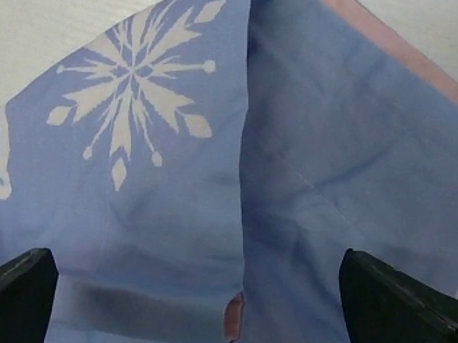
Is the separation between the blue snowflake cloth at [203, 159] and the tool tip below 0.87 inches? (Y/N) N.
